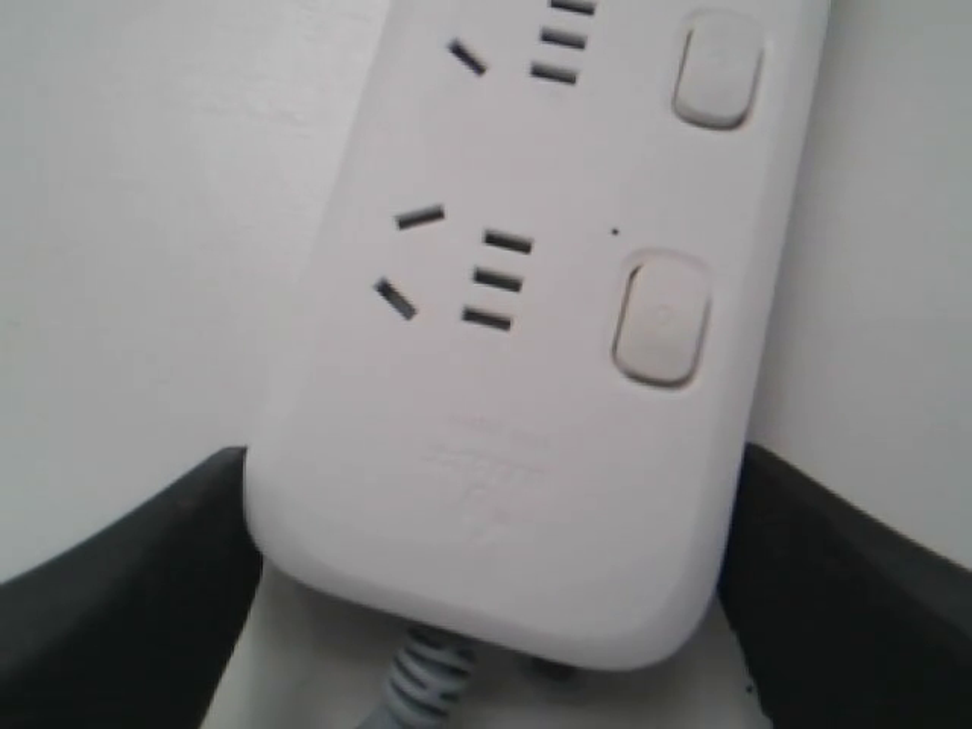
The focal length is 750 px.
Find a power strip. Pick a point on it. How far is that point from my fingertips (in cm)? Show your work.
Where the fingertips would meet: pixel (493, 530), depth ≈ 12.0 cm
Power strip: pixel (497, 448), depth ≈ 10.5 cm
Forward = object depth - fingertip depth = 10.5 - 12.0 = -1.5 cm
Right of the fingertips ≈ 0.0 cm
Down from the fingertips ≈ -1.5 cm
Total distance = √(forward² + right² + down²) = √((-1.5)² + 0.0² + (-1.5)²) = 2.1 cm
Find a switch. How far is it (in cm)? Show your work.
Position in the image: (723, 46)
Edge pixels: (684, 62), (756, 78)
Span in pixels = √((756 - 684)² + (78 - 62)²) = 74 px
Physical span ≈ 1.2 cm
Depth = focal length × physical span / span in pixels = 750 × 1.2 / 74 = 12.2 cm
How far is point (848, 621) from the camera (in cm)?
8.3
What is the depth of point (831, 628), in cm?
8.7
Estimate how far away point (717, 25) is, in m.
0.121
